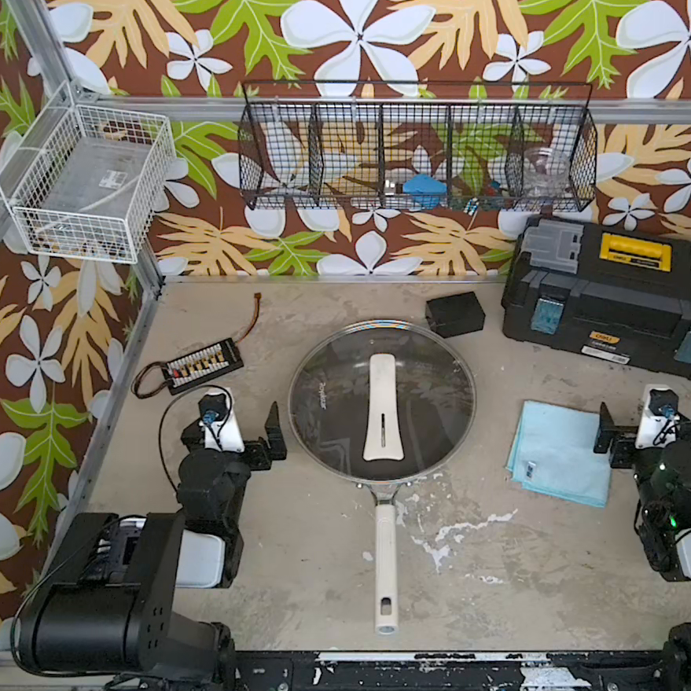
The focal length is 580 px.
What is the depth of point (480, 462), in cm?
96.4
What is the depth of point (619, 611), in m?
0.82
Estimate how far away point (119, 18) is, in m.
0.86
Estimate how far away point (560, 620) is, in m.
0.81
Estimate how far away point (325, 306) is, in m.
1.19
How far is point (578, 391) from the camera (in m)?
1.07
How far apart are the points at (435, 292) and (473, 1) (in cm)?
55.1
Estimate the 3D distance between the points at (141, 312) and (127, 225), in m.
0.51
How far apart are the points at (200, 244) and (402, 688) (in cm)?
90.0
